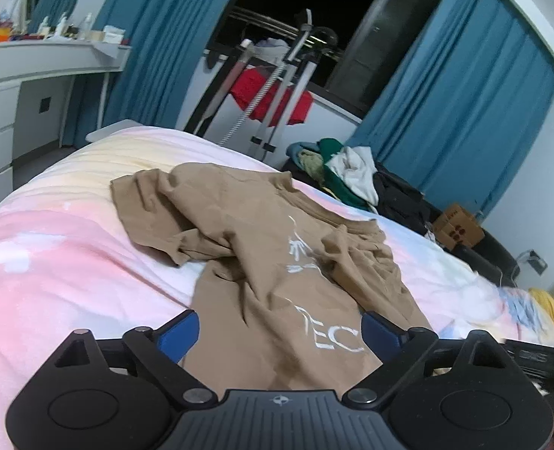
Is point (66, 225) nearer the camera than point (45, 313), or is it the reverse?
point (45, 313)

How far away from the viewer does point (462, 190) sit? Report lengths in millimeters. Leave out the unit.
1712

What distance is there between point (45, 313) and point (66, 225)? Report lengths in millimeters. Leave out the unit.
111

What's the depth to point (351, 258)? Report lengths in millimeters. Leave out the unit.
428

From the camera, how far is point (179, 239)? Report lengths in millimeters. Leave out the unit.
269

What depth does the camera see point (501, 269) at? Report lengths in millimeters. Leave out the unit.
1392

